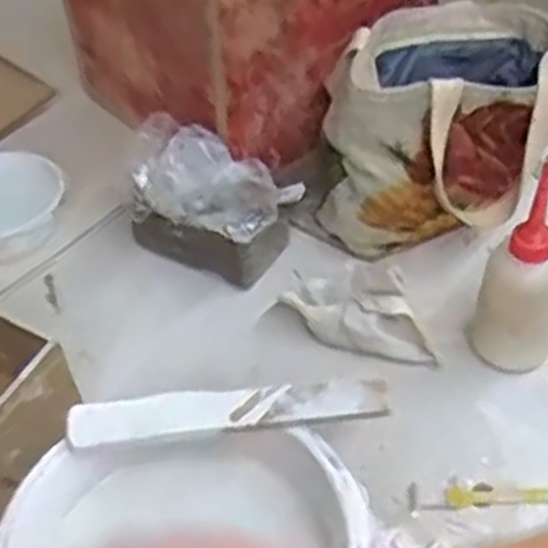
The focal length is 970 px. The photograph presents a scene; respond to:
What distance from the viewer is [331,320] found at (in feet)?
2.458

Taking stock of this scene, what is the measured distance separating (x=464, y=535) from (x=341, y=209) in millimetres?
289

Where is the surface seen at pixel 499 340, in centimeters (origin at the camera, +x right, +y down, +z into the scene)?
(16.8, 5.0, 72.4)

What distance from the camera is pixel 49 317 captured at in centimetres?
80.0

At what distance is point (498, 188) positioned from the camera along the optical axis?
2.656 ft

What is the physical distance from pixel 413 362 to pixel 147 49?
36.1 cm

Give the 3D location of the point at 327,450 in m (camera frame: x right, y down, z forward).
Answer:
(0.033, 0.110, 0.593)

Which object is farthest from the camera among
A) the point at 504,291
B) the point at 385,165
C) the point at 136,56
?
the point at 136,56

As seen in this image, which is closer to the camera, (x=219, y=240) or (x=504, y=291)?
(x=504, y=291)

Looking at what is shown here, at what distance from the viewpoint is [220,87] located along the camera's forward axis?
0.783 m

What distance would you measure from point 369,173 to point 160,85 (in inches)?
8.59

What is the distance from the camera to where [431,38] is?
0.844 m

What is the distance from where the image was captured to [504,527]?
2.130 ft

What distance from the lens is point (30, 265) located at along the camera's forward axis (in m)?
0.836

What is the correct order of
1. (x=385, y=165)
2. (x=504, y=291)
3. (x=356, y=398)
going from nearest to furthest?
(x=356, y=398), (x=504, y=291), (x=385, y=165)

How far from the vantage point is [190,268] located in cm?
82.5

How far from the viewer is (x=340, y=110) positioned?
2.447 ft

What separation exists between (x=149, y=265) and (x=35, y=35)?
393mm

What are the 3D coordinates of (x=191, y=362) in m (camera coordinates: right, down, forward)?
(-0.067, 0.072, 0.776)

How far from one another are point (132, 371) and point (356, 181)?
0.236 metres

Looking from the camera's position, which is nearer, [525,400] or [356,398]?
[356,398]

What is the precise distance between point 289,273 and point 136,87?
24.9cm

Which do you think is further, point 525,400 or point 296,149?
point 296,149
